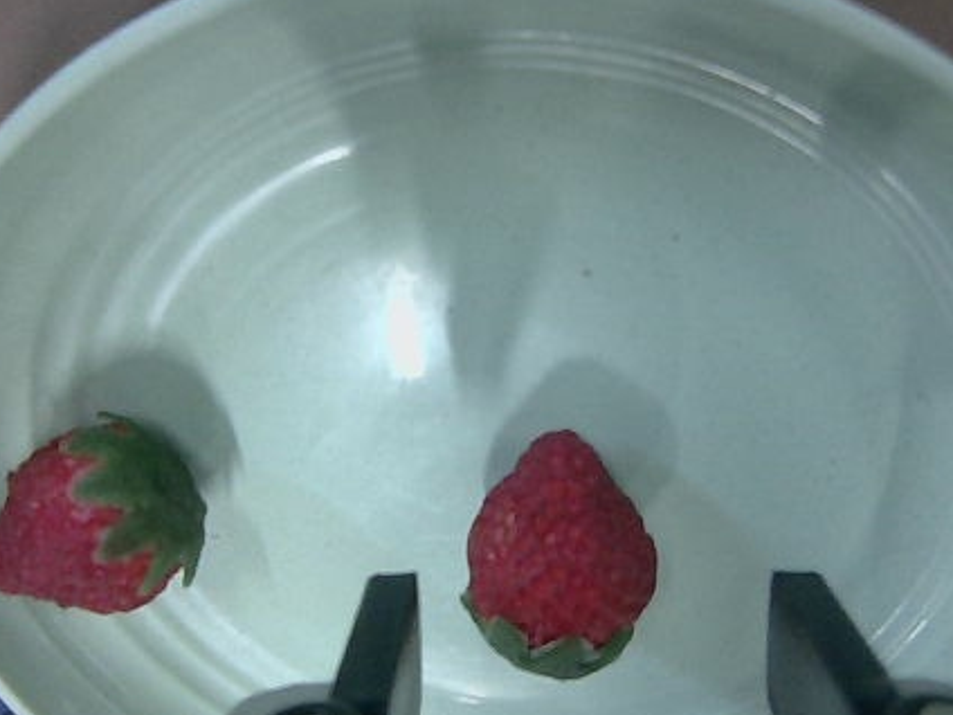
When the strawberry at x=95, y=527 is moved to the plate at x=401, y=203, does it go right or left in the photo?
=> right
Moving the plate at x=401, y=203 toward the strawberry at x=95, y=527: up or down, as seen in the picture?
=> down
